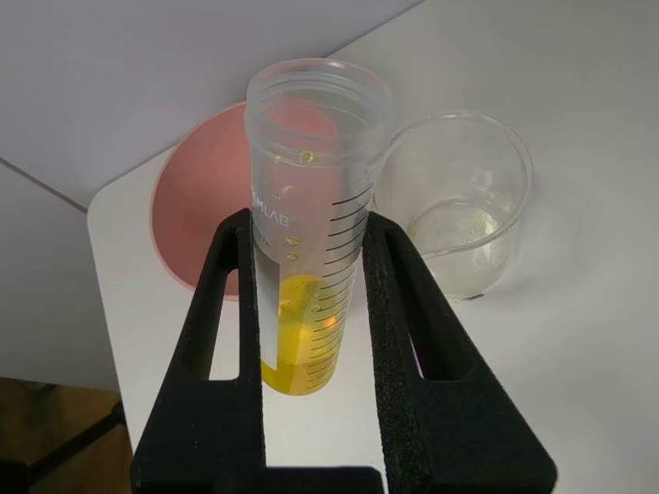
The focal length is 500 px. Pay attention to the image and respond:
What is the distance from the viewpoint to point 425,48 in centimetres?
43.0

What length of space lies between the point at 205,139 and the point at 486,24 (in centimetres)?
24.9

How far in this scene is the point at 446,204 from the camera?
1.231 ft

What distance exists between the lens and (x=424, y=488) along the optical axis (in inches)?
2.67

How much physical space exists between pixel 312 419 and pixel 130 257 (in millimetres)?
223

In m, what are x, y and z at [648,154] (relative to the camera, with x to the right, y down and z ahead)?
(0.210, -0.062, 0.356)

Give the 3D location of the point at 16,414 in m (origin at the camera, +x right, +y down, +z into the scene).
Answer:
(-0.871, 0.469, 1.276)

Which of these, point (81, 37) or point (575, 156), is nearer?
point (81, 37)

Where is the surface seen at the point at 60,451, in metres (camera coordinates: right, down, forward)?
(-0.552, 0.422, 0.954)

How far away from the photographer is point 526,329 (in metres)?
0.34

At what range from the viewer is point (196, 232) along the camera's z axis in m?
0.38

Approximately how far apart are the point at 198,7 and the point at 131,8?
0.159ft

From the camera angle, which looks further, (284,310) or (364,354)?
(364,354)

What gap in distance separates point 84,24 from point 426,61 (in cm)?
26.9

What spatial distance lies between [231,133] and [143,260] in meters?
0.15

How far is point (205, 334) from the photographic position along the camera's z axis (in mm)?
90

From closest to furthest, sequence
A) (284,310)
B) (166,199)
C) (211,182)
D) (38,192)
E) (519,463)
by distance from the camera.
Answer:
(519,463) < (284,310) < (166,199) < (211,182) < (38,192)

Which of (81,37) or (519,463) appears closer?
(519,463)

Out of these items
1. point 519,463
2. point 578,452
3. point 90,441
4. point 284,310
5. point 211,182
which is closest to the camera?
point 519,463

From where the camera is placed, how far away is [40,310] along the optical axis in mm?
622

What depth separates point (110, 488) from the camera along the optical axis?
1120 millimetres

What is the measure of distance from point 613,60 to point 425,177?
15.6 cm

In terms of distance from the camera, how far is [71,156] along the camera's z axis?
0.41 m
